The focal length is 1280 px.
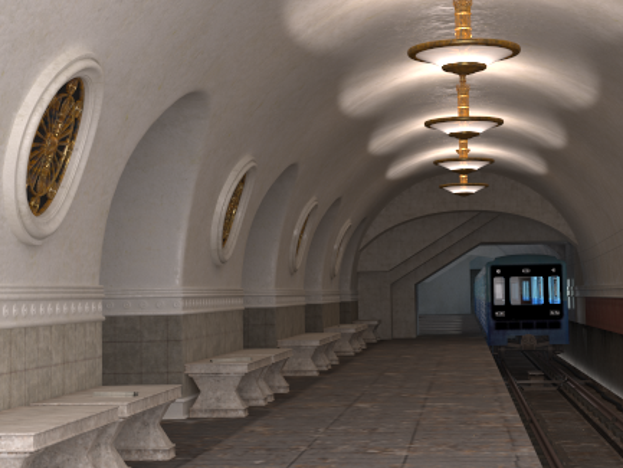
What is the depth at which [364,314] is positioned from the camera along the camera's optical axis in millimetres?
32128

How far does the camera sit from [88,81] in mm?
7951

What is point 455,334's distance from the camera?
34.3 m

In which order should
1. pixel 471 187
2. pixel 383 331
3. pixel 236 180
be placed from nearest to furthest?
pixel 236 180 < pixel 471 187 < pixel 383 331

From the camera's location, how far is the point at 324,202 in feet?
69.1

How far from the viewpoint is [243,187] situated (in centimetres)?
1417

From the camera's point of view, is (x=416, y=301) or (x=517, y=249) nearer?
(x=416, y=301)

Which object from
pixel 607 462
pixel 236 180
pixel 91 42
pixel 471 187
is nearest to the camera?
pixel 91 42

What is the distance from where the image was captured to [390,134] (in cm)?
2072

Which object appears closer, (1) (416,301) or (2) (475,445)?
(2) (475,445)

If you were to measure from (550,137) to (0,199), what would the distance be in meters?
14.8

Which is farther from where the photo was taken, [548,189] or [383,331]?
[383,331]

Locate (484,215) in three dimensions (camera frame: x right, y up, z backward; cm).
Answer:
(434, 47, -3189)

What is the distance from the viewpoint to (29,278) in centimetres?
794

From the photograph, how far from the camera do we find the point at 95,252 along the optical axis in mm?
9300

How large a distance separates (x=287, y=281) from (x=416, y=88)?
12.4ft

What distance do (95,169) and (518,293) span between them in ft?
85.4

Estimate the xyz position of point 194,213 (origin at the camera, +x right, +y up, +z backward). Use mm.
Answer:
(-1118, 197, -12346)

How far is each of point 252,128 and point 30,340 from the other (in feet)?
18.4

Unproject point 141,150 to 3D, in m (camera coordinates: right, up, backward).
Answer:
(-1.56, 0.77, -11.81)

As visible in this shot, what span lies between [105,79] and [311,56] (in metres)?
4.60

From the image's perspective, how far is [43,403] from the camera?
7871 millimetres

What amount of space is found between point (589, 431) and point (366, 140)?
19.5 ft
